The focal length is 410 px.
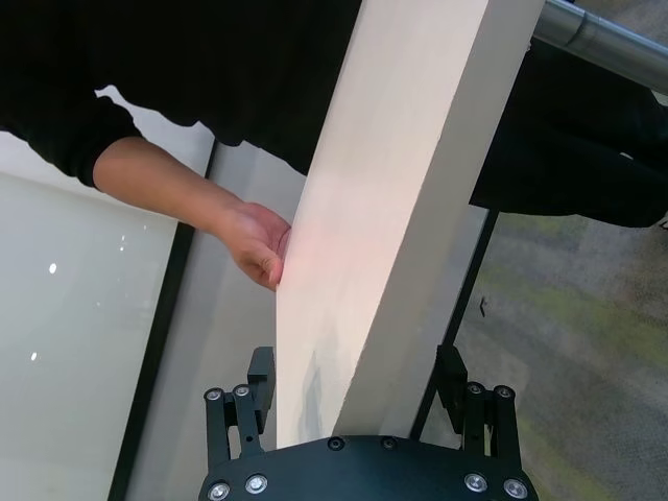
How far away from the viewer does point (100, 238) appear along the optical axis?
4.070 feet

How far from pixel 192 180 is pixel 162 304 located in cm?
92.0

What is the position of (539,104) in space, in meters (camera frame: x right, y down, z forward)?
(0.348, -0.248, 0.673)

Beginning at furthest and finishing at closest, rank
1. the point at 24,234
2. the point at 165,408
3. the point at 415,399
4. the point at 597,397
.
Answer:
the point at 415,399, the point at 165,408, the point at 24,234, the point at 597,397

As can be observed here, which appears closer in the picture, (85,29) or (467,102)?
(467,102)

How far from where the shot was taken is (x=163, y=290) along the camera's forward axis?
1.301 meters

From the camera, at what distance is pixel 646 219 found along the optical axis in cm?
75.6

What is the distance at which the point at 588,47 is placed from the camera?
30.4cm

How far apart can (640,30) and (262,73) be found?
1113 mm

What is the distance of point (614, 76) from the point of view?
656 mm

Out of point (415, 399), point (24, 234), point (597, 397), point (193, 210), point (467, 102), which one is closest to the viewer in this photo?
point (467, 102)

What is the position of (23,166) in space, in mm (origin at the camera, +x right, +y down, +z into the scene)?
(-877, -253, 1164)

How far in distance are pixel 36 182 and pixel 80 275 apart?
29.6cm

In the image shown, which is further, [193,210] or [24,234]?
[24,234]

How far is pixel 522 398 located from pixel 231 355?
0.906m

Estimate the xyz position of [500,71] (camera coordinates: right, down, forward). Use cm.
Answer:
(4.4, -4.7, 10.5)

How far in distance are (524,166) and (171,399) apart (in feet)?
4.178

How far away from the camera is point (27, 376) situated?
1.270 meters

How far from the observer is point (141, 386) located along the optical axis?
1343 mm

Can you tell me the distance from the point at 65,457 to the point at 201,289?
0.721 meters

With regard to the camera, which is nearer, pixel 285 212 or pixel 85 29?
pixel 85 29

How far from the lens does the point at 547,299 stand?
1132 millimetres

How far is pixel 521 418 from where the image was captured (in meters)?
1.108
